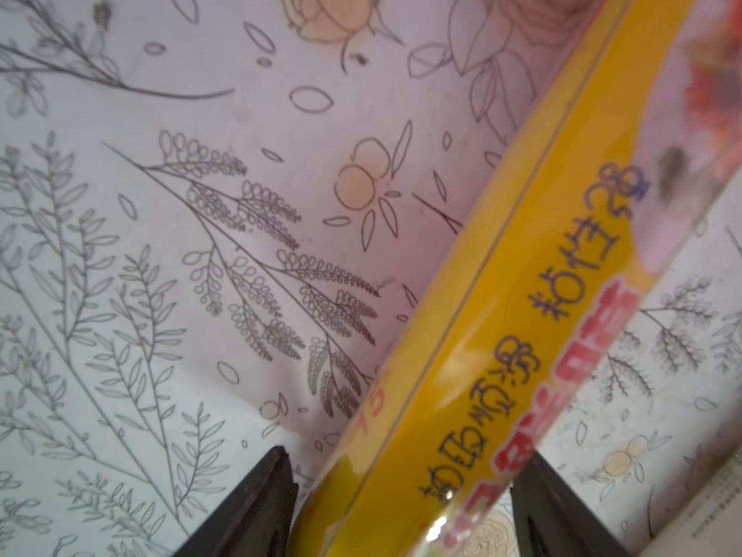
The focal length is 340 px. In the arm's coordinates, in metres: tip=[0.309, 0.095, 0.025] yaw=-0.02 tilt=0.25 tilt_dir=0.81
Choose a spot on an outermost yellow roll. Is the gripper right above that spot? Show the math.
Outermost yellow roll: pixel (393, 489)
Where the gripper would land: (408, 455)
Gap right in the picture ≈ -0.006 m
Gap up in the picture ≈ 0.013 m (measured in the arm's xy plane; from this camera angle, the point appears below the landing spot)
Picture right, in the arm's axes = (cos(yaw), sin(yaw)) = (cos(-0.02), sin(-0.02)) = (1.000, -0.020)
Picture up, in the arm's axes = (-sin(yaw), cos(yaw)) = (0.020, 1.000)
Move = gap right × picture right + gap up × picture up = -0.006 × (1.000, -0.020) + 0.013 × (0.020, 1.000) = (-0.006, 0.013) m
New position = tip + move = (0.309, 0.095) + (-0.006, 0.013) = (0.303, 0.108) m
Length of the move = √((-0.006)² + 0.013²) = 0.014 m
Lined up (within 0.02 m)? 0.014 < 0.02, so yes
